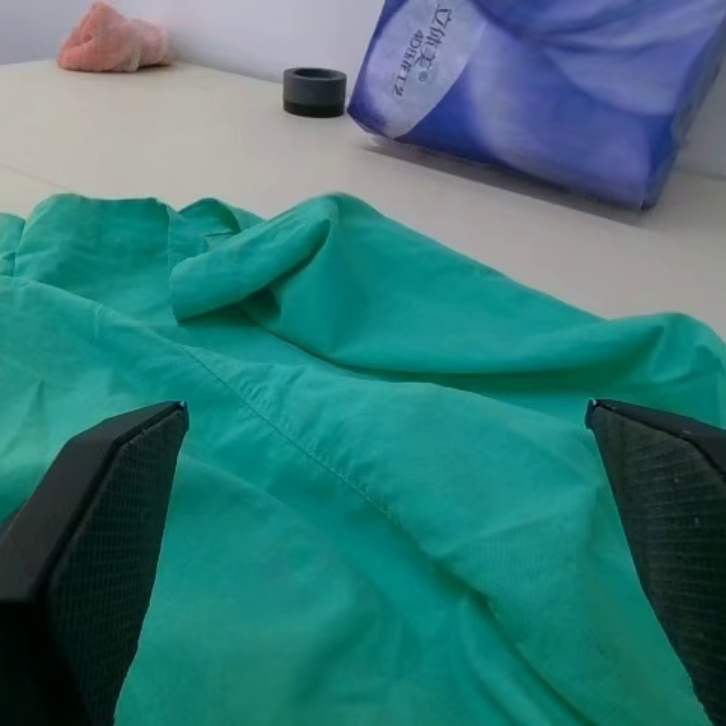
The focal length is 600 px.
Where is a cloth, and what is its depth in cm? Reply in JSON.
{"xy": [108, 41], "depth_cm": 68.0}
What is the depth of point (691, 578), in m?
0.075
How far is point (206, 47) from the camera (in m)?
0.734
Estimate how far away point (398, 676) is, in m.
0.136
